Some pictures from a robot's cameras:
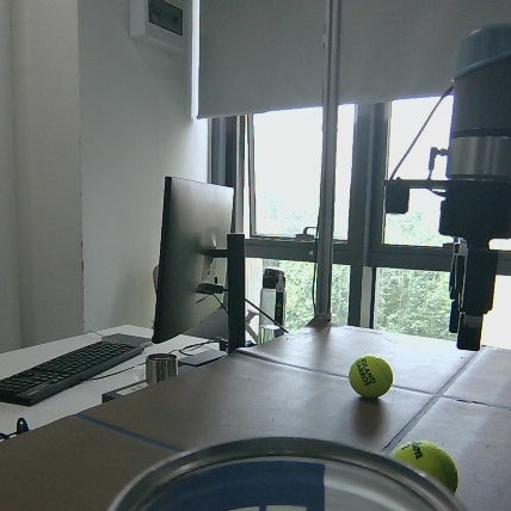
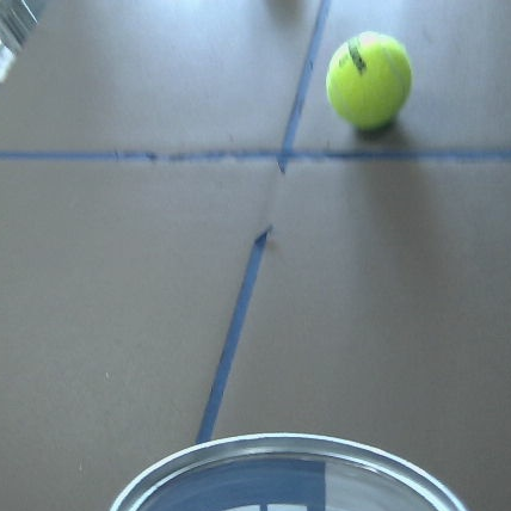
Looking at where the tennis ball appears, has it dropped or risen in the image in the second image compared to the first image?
risen
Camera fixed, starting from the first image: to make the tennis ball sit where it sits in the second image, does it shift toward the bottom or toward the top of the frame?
toward the top
